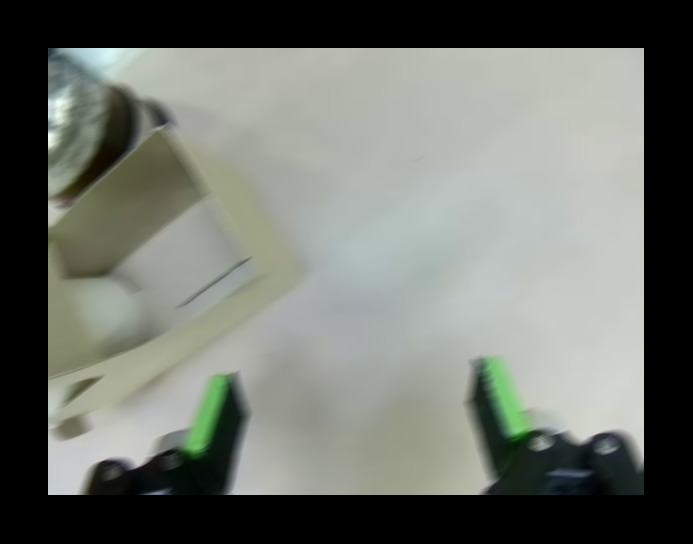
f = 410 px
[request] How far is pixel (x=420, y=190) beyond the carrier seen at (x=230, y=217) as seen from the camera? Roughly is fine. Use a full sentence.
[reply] The range offset of pixel (x=420, y=190) beyond the carrier seen at (x=230, y=217) is 66 millimetres.
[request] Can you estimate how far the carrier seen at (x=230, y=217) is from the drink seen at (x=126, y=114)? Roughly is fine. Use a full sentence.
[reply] The straight-line distance between the drink seen at (x=126, y=114) and the carrier seen at (x=230, y=217) is 109 millimetres.
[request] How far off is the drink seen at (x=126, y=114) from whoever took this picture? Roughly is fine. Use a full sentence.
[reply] The drink seen at (x=126, y=114) lies at roughly 206 millimetres from the camera.
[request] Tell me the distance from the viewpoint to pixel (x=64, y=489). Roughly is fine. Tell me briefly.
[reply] The picture puts pixel (x=64, y=489) at a depth of 271 millimetres.
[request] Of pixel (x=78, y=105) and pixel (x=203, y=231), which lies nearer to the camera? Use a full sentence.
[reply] Between pixel (x=78, y=105) and pixel (x=203, y=231), the one more in the foreground is pixel (x=78, y=105).
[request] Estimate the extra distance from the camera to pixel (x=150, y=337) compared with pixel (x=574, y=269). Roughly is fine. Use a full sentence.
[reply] The distance from the camera to pixel (x=150, y=337) exceeds that to pixel (x=574, y=269) by 39 millimetres.
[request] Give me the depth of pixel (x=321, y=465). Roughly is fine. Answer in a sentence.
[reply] The distance between the camera and pixel (x=321, y=465) comes out to 240 millimetres.
